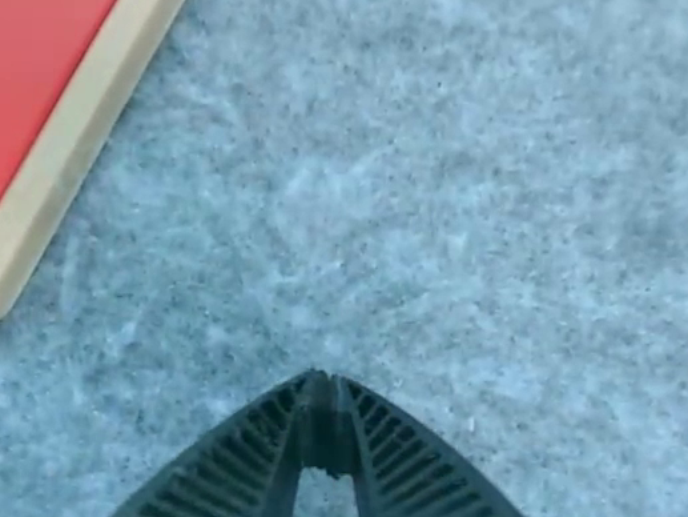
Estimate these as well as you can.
measured depth of the grey carpet near (524, 221) (mm): 138
range to the point at (173, 319) (mm): 143
the point at (305, 491) depth from viewpoint (mm): 132
the point at (363, 165) depth (mm): 145
the point at (27, 303) camera depth (mm): 149
estimated depth of the point at (245, 76) (mm): 153
distance camera to the point at (139, 352) (mm): 143
the point at (682, 4) range from camera (mm): 144
